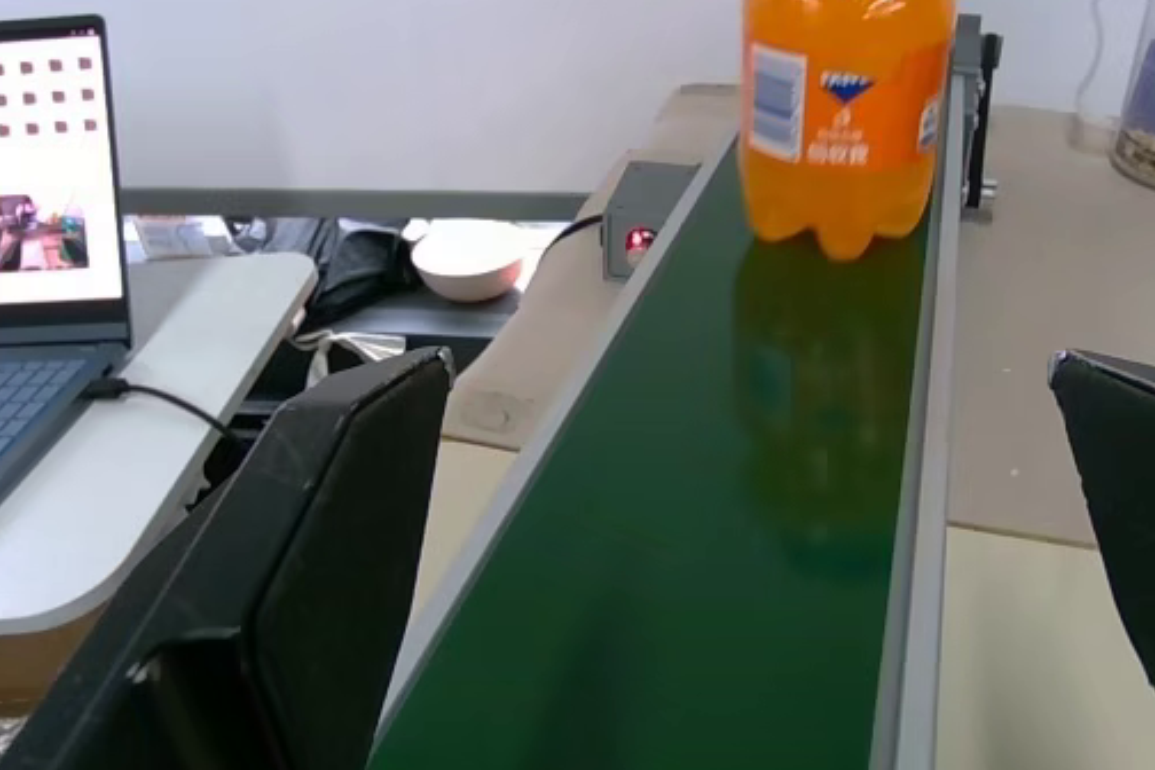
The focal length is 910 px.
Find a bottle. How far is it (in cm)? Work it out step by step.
Location: (849, 21)
Edge pixels: (743, 12), (951, 25)
Size in pixels = √((951 − 743)² + (25 − 12)²) = 208 px
True size ≈ 5.8 cm
Depth = focal length × true size / size in pixels = 910 × 5.8 / 208 = 25.4 cm
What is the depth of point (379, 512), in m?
0.08
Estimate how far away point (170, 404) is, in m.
0.54
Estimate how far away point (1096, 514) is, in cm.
9.5
